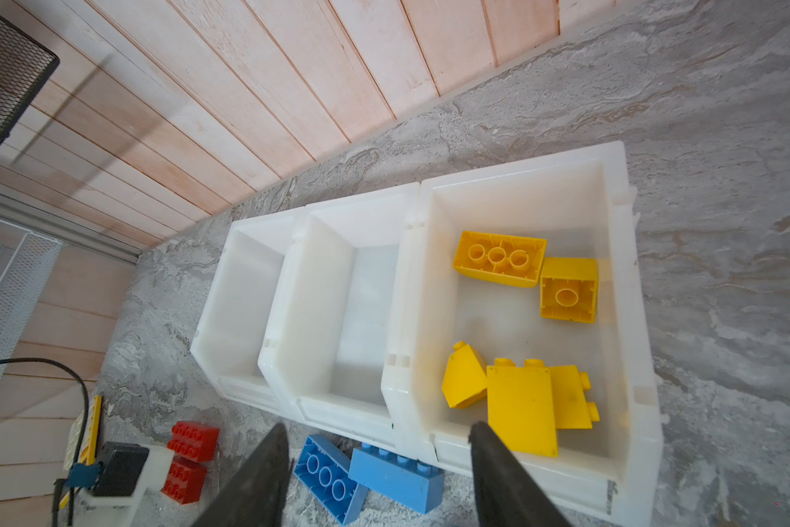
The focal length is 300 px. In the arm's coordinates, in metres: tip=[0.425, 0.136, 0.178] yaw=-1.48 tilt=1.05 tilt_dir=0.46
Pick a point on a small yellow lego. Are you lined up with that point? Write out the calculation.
Small yellow lego: pixel (464, 385)
Where the gripper would land if lowered straight down: (494, 434)
Gap right in the picture ≈ -0.008 m
Gap up in the picture ≈ 0.028 m
Picture right, in the arm's axes = (cos(yaw), sin(yaw)) = (cos(-1.48), sin(-1.48)) = (0.091, -0.996)
Picture up, in the arm's axes = (-sin(yaw), cos(yaw)) = (0.996, 0.091)
Move = gap right × picture right + gap up × picture up = -0.008 × (0.091, -0.996) + 0.028 × (0.996, 0.091) = (0.027, 0.011) m
Goal = tip + move = (0.425, 0.136) + (0.027, 0.011) = (0.452, 0.147) m
Distance to move = √(0.027² + 0.011²) = 0.029 m
Lined up (within 0.02 m)? 0.029 ≥ 0.02, so no
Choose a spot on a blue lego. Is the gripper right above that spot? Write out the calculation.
Blue lego: pixel (400, 477)
Where the gripper would land if lowered straight down: (494, 434)
Gap right in the picture ≈ -0.060 m
Gap up in the picture ≈ -0.025 m
Picture right, in the arm's axes = (cos(yaw), sin(yaw)) = (cos(-1.48), sin(-1.48)) = (0.091, -0.996)
Picture up, in the arm's axes = (-sin(yaw), cos(yaw)) = (0.996, 0.091)
Move = gap right × picture right + gap up × picture up = -0.060 × (0.091, -0.996) + (-0.025) × (0.996, 0.091) = (-0.030, 0.057) m
Goal = tip + move = (0.425, 0.136) + (-0.030, 0.057) = (0.395, 0.193) m
Distance to move = √((-0.030)² + 0.057²) = 0.064 m
Lined up (within 0.02 m)? 0.064 ≥ 0.02, so no
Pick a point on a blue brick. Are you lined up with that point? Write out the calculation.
Blue brick: pixel (322, 464)
Where the gripper would land if lowered straight down: (494, 434)
Gap right in the picture ≈ -0.140 m
Gap up in the picture ≈ -0.020 m
Picture right, in the arm's axes = (cos(yaw), sin(yaw)) = (cos(-1.48), sin(-1.48)) = (0.091, -0.996)
Picture up, in the arm's axes = (-sin(yaw), cos(yaw)) = (0.996, 0.091)
Move = gap right × picture right + gap up × picture up = -0.140 × (0.091, -0.996) + (-0.020) × (0.996, 0.091) = (-0.033, 0.138) m
Goal = tip + move = (0.425, 0.136) + (-0.033, 0.138) = (0.392, 0.274) m
Distance to move = √((-0.033)² + 0.138²) = 0.142 m
Lined up (within 0.02 m)? 0.142 ≥ 0.02, so no
